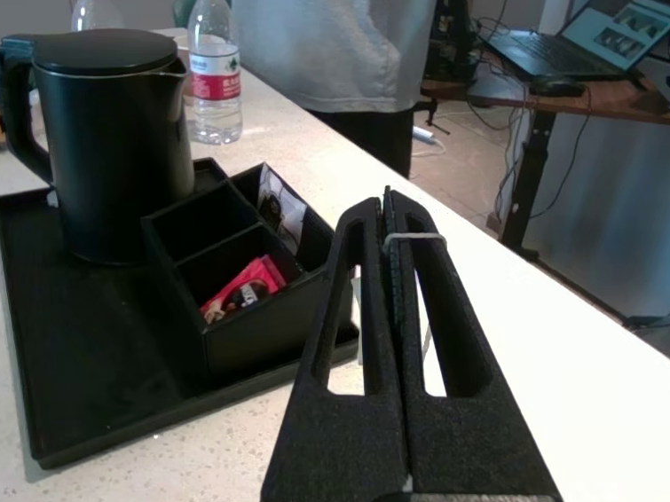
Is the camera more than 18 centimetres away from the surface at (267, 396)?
Yep.
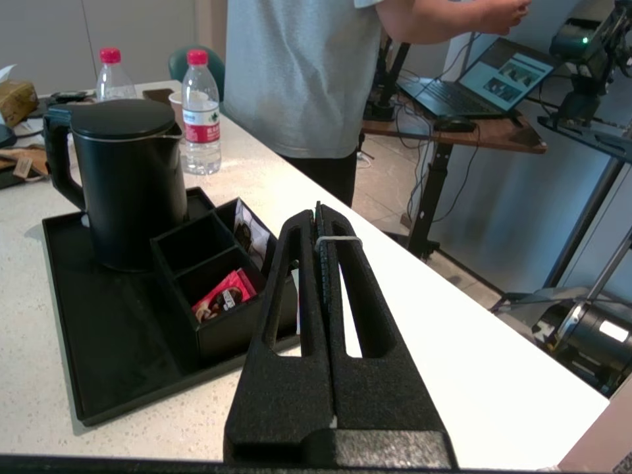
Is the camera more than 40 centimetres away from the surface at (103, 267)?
Yep.
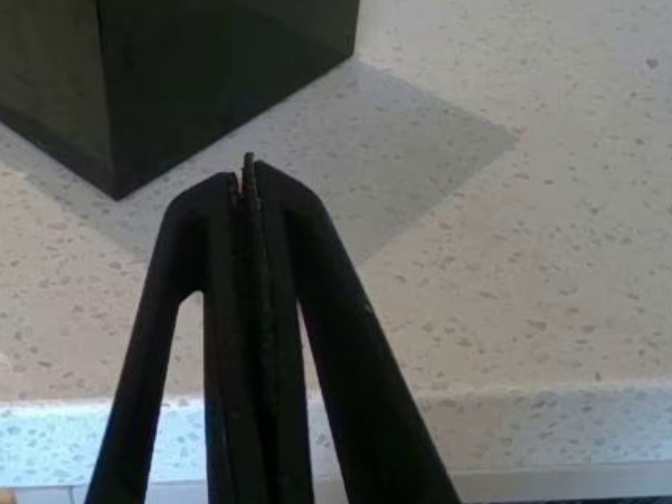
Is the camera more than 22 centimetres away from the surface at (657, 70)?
Yep.
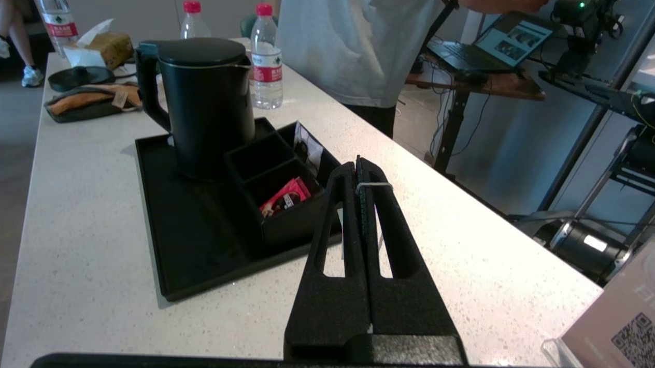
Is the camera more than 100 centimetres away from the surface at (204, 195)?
Nope.
